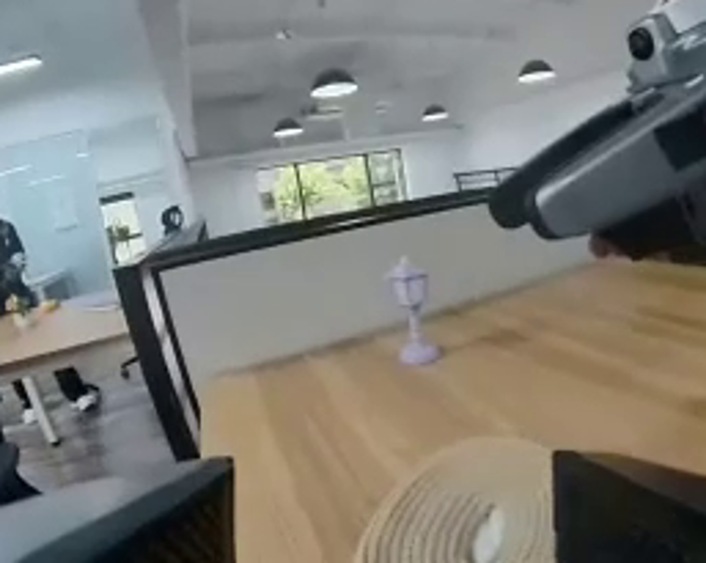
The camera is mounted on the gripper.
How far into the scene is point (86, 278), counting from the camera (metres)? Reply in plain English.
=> Looks like 4.89 metres.
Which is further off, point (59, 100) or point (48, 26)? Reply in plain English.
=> Point (59, 100) is further.
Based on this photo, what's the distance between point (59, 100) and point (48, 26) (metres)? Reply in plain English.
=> The distance is about 1.01 metres.
